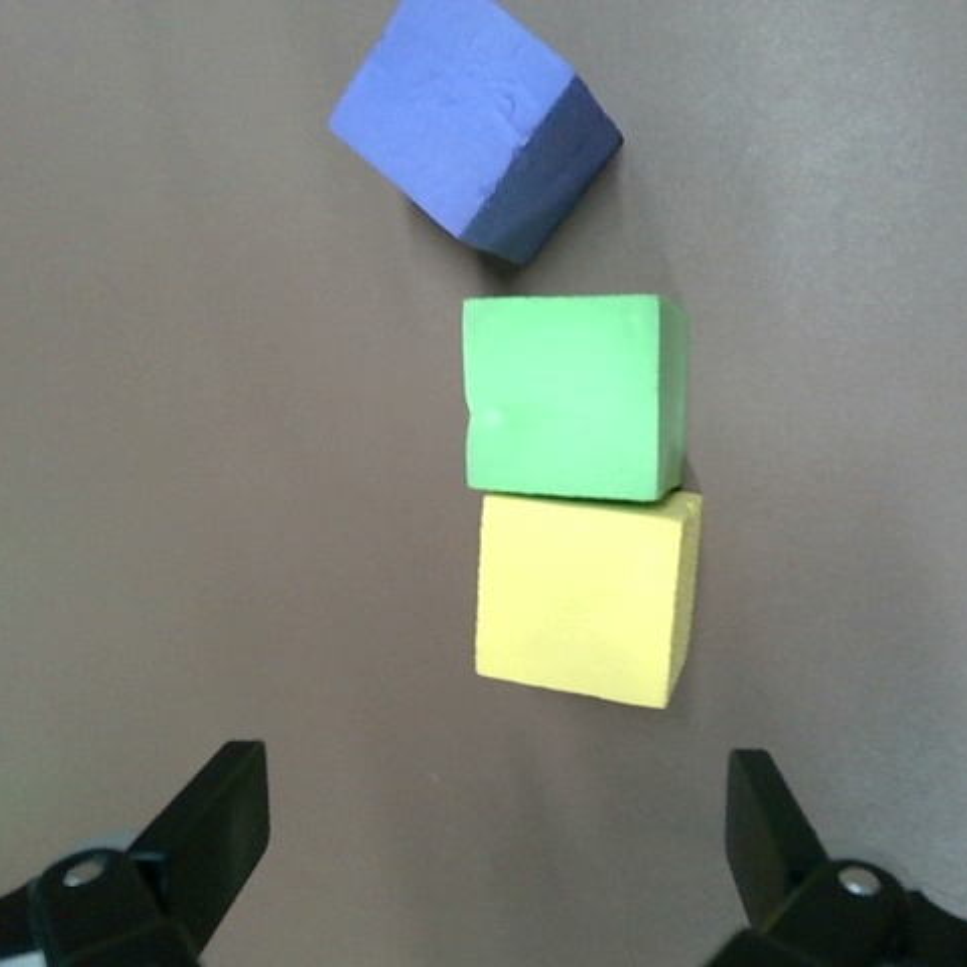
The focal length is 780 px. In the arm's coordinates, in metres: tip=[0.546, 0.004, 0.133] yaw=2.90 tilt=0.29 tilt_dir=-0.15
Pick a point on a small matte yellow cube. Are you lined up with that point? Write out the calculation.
Small matte yellow cube: pixel (585, 579)
Going straight down, the gripper lands at: (590, 661)
Offset right in the picture ≈ 0.000 m
Offset up in the picture ≈ 0.027 m
Picture right, in the arm's axes = (cos(yaw), sin(yaw)) = (cos(2.90), sin(2.90)) = (-0.971, 0.239)
Picture up, in the arm's axes = (-sin(yaw), cos(yaw)) = (-0.239, -0.971)
Move = offset right * picture right + offset up * picture up = 0.000 * (-0.971, 0.239) + 0.027 * (-0.239, -0.971) = (-0.006, -0.026) m
Goal = tip + move = (0.546, 0.004) + (-0.006, -0.026) = (0.540, -0.022) m
Distance to move = sqrt((-0.006)^2 + (-0.026)^2) = 0.027 m
Lined up (within 0.02 m)? 0.027 >= 0.02, so no
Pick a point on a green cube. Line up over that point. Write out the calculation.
Green cube: pixel (575, 377)
Going straight down, the gripper lands at: (590, 661)
Offset right in the picture ≈ -0.002 m
Offset up in the picture ≈ 0.088 m
Picture right, in the arm's axes = (cos(yaw), sin(yaw)) = (cos(2.90), sin(2.90)) = (-0.971, 0.239)
Picture up, in the arm's axes = (-sin(yaw), cos(yaw)) = (-0.239, -0.971)
Move = offset right * picture right + offset up * picture up = -0.002 * (-0.971, 0.239) + 0.088 * (-0.239, -0.971) = (-0.019, -0.086) m
Goal = tip + move = (0.546, 0.004) + (-0.019, -0.086) = (0.527, -0.082) m
Distance to move = sqrt((-0.019)^2 + (-0.086)^2) = 0.088 m
Lined up before the move (within 0.02 m)? 0.088 >= 0.02, so no
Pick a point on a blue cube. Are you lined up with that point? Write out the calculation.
Blue cube: pixel (464, 109)
Going straight down, the gripper lands at: (590, 661)
Offset right in the picture ≈ -0.034 m
Offset up in the picture ≈ 0.168 m
Picture right, in the arm's axes = (cos(yaw), sin(yaw)) = (cos(2.90), sin(2.90)) = (-0.971, 0.239)
Picture up, in the arm's axes = (-sin(yaw), cos(yaw)) = (-0.239, -0.971)
Move = offset right * picture right + offset up * picture up = -0.034 * (-0.971, 0.239) + 0.168 * (-0.239, -0.971) = (-0.007, -0.171) m
Goal = tip + move = (0.546, 0.004) + (-0.007, -0.171) = (0.539, -0.167) m
Distance to move = sqrt((-0.007)^2 + (-0.171)^2) = 0.171 m
Lined up (within 0.02 m)? 0.171 >= 0.02, so no
